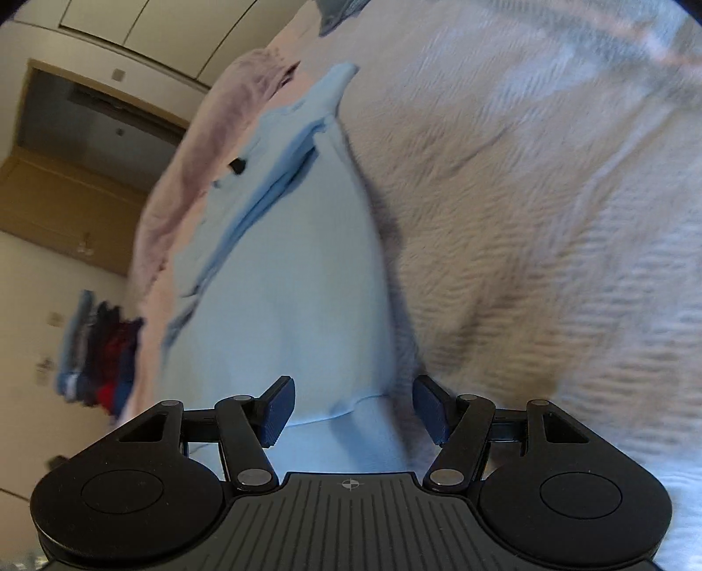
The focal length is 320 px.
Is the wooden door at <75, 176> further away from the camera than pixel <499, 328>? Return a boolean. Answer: True
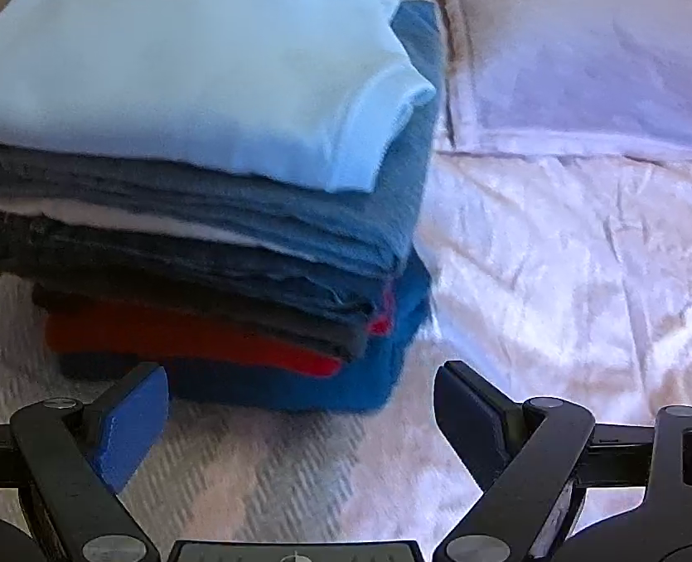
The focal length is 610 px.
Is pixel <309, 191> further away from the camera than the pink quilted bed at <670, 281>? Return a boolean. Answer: False
